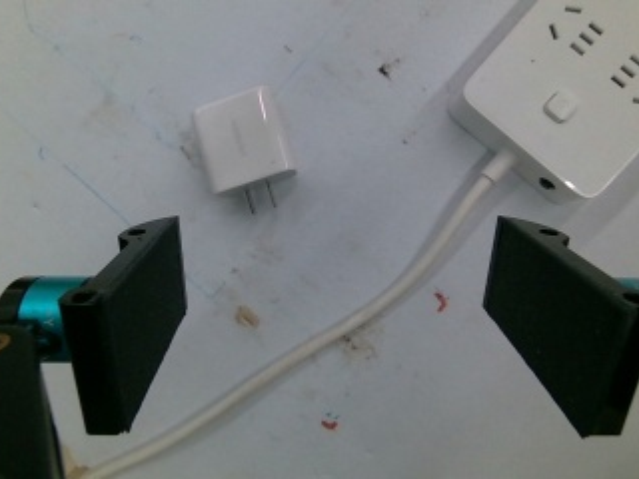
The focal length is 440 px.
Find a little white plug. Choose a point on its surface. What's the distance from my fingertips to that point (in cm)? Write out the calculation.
Where the fingertips would meet: at (336, 247), depth ≈ 11.2 cm
Little white plug: at (242, 142), depth ≈ 22.8 cm
Forward = object depth − fingertip depth = 22.8 − 11.2 = 11.6 cm
Right of the fingertips ≈ -3.9 cm
Down from the fingertips ≈ -5.3 cm
Distance = √(forward² + right² + down²) = √(11.6² + (-3.9)² + (-5.3)²) = 13.3 cm
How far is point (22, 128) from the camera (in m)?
0.270
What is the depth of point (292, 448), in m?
0.252
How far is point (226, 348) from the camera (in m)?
0.256
